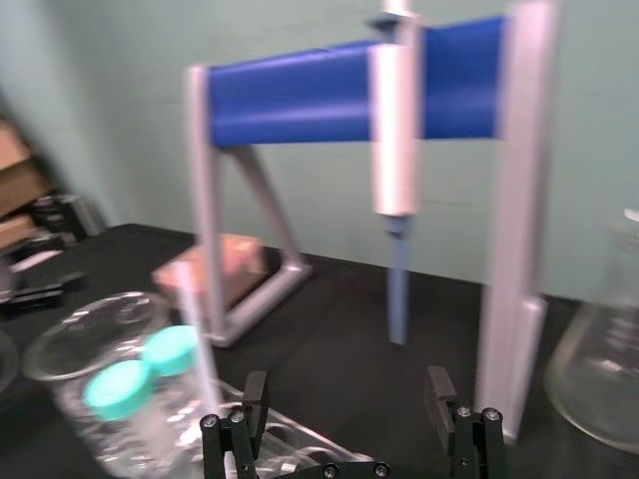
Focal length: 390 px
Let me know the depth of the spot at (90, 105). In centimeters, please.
122.5 cm or so.
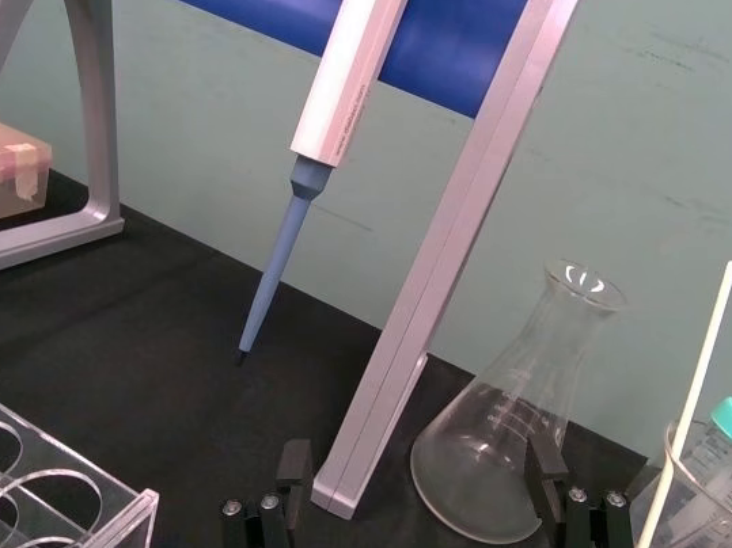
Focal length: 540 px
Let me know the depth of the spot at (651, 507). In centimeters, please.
25.8 cm or so.
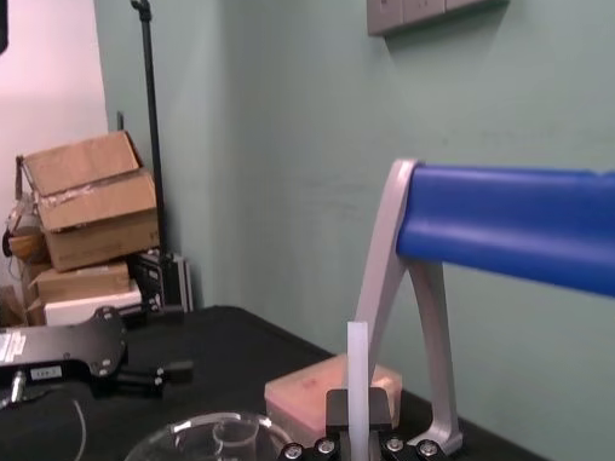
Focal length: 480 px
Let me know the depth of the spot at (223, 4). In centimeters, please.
131.4 cm or so.
